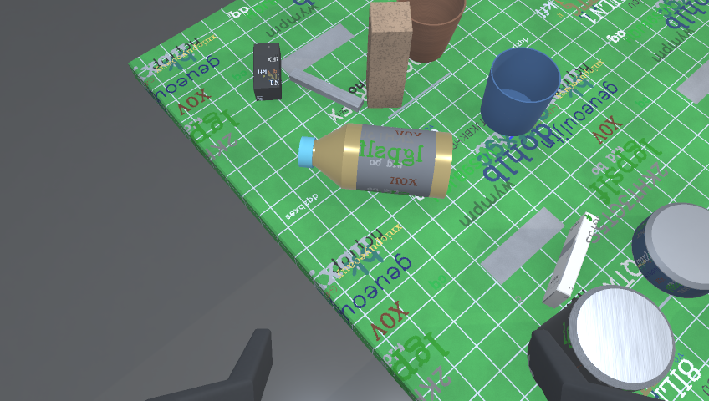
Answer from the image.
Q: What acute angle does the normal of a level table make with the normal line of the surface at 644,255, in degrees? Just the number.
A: 90
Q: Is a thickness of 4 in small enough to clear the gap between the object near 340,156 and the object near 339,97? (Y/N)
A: N
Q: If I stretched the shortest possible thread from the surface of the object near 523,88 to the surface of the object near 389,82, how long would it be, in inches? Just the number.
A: 3
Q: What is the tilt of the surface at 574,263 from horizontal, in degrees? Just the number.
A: 0
